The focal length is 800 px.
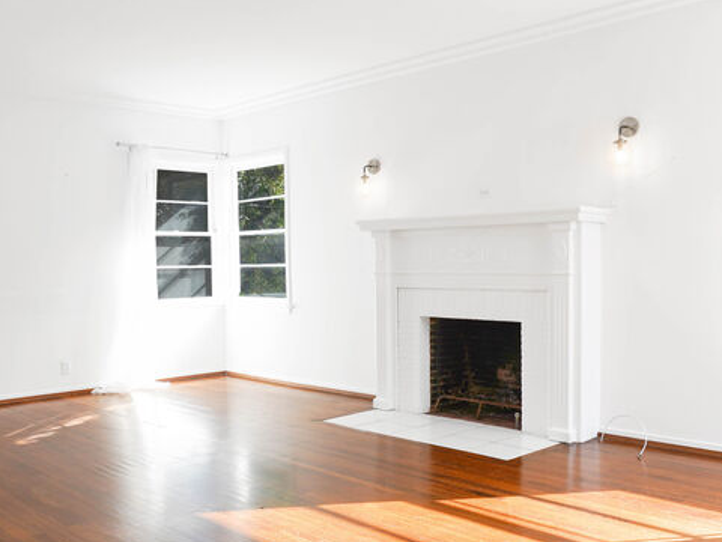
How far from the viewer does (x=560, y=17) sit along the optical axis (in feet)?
16.9

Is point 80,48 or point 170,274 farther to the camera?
point 170,274

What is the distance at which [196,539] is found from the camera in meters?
3.37

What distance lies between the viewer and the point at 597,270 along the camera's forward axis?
5.14 m

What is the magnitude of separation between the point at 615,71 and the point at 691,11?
1.77 ft

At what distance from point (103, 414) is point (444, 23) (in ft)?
12.5

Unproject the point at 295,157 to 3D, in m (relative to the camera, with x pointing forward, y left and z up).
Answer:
(7.28, 0.61, 1.03)

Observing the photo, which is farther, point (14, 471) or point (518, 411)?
point (518, 411)

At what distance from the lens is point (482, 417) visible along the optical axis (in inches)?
226

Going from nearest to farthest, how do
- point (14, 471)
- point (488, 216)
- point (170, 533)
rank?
point (170, 533) → point (14, 471) → point (488, 216)

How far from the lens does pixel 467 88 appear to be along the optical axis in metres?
5.90

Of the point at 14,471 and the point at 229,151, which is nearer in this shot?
the point at 14,471

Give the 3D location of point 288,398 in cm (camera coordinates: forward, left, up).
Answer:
(672, 62, -107)

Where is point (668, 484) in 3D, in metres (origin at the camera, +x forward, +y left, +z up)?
(4.16, -1.56, -1.09)

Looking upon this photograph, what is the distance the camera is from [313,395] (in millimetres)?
6865

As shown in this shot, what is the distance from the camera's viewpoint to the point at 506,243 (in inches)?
211

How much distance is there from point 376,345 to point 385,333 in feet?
0.62

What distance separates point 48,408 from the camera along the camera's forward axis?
251 inches

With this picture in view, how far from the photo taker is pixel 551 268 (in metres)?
5.08

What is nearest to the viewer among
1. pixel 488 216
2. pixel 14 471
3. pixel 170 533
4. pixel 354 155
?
pixel 170 533

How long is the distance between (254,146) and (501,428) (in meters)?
3.76

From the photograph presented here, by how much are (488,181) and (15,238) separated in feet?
12.8

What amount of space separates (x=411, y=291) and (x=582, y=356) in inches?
56.2
